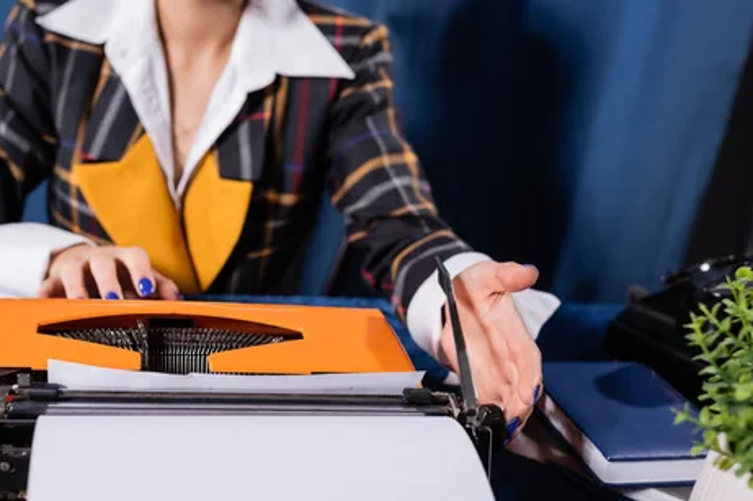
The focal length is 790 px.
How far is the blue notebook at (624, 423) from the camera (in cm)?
74.3
